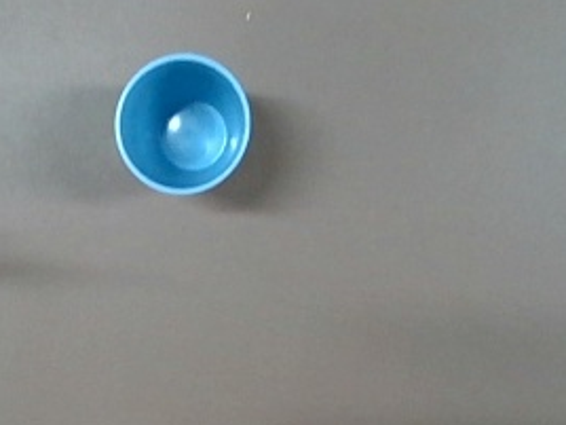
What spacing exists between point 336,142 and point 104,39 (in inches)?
6.99

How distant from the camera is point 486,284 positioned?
1.967ft

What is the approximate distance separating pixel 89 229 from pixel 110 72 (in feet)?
0.363

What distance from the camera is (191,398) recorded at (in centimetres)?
59.0

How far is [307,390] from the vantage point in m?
0.595

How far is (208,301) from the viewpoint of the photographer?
0.589m

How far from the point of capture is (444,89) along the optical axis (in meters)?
0.594

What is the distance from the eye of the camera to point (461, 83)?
594 mm

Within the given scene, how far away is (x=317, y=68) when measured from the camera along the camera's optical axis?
0.589 m

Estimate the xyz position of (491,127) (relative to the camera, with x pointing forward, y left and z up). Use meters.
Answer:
(0.597, -0.143, 0.057)

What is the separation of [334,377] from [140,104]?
24.0cm

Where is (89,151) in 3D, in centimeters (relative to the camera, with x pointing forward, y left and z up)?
(58.1, 13.8, 4.3)

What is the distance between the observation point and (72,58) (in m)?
0.579

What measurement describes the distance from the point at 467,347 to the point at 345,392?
94 millimetres

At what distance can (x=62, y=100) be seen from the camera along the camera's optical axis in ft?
1.900

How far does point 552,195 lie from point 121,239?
0.306m

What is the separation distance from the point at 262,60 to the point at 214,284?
0.160 m

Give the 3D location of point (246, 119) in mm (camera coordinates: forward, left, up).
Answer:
(498, 23, 54)
